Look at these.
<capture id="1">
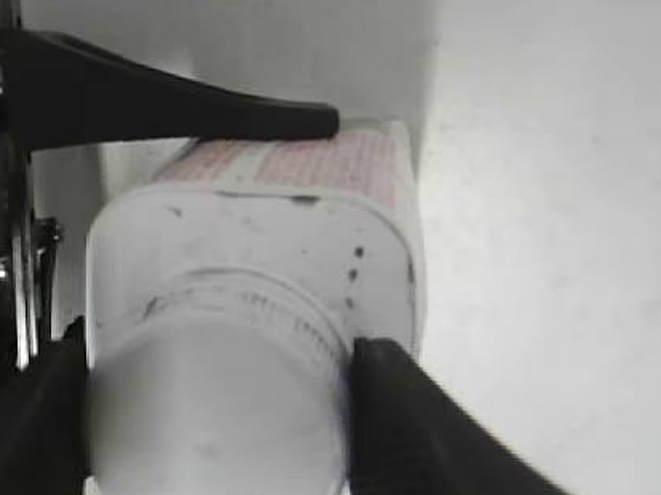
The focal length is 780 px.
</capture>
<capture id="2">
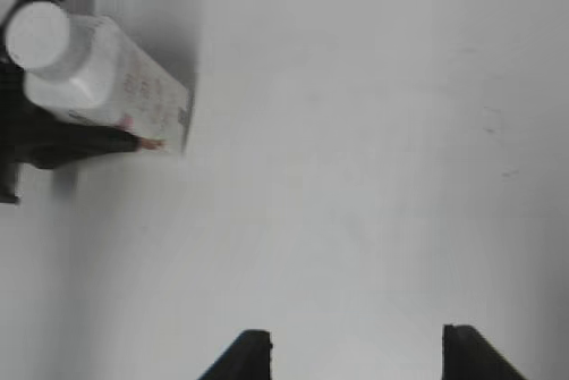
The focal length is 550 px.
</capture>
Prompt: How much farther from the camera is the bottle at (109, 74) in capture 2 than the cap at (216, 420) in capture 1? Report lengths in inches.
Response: 8.7

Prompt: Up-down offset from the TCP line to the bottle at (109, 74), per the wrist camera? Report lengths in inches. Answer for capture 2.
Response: up: 1.3

